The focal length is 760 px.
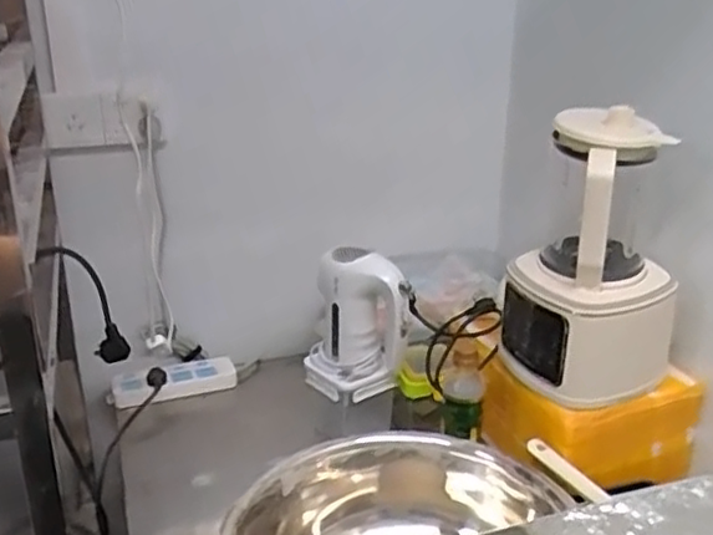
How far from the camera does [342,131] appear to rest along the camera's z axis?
5.748ft

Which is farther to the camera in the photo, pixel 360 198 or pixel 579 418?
pixel 360 198

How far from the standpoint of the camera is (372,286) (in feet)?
3.622

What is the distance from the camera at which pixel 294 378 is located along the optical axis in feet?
4.263

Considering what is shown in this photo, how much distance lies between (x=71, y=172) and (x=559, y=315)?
0.781 meters

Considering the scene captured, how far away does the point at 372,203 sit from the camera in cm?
201.0

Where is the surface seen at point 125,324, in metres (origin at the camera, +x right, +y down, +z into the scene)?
(-0.394, 0.096, 1.298)

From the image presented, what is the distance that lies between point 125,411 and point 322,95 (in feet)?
2.508

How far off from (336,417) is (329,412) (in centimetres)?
1.7

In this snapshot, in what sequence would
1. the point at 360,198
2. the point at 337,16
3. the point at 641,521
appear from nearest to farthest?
the point at 641,521 → the point at 337,16 → the point at 360,198

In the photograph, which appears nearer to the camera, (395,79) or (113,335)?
(113,335)

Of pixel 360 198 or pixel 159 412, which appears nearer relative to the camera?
pixel 159 412

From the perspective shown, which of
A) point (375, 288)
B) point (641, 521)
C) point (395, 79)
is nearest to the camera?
point (641, 521)

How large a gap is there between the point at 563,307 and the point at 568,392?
0.114 meters

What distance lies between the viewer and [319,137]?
1.712 m

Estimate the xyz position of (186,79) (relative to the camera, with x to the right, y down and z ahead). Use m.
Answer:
(-0.294, -0.325, 1.313)

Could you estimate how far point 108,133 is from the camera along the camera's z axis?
117.3 cm

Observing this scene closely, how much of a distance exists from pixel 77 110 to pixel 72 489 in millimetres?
654

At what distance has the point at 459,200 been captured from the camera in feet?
6.669

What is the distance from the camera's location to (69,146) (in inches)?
46.17

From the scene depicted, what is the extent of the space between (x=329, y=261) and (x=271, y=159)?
1.949ft

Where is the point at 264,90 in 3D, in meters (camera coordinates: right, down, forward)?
(-0.179, -0.345, 1.483)

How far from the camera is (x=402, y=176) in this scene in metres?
1.959
